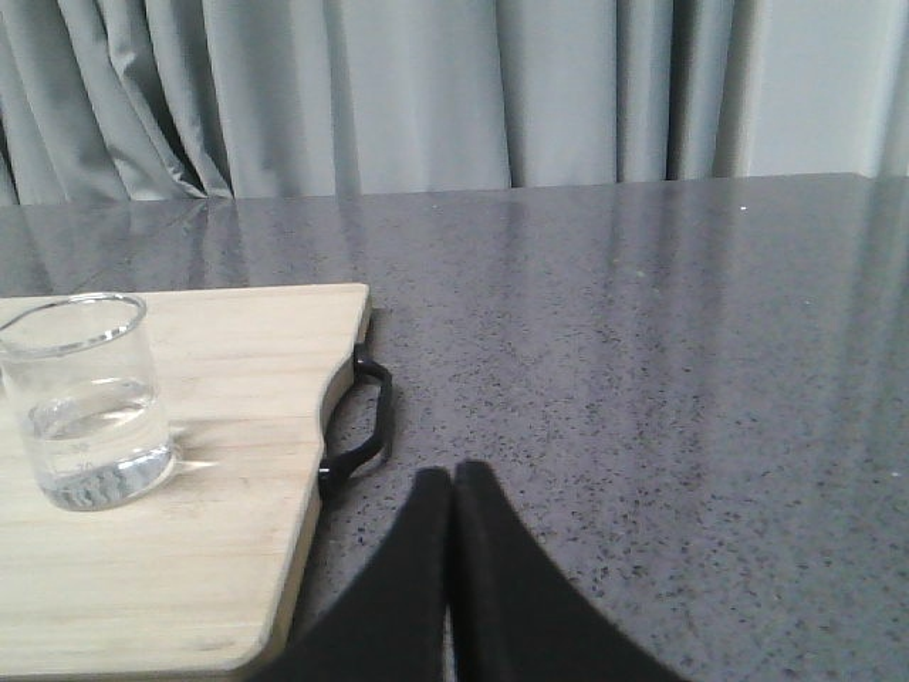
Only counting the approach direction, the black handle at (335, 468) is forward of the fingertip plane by 0.13 meters.
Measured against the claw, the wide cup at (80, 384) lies left.
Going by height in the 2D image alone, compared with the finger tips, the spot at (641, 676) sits lower.
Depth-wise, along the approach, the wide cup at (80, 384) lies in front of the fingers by 0.10 meters.
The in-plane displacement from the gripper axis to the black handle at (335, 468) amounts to 0.05 meters left and 0.07 meters down.
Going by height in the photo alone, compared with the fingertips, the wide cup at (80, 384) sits higher.
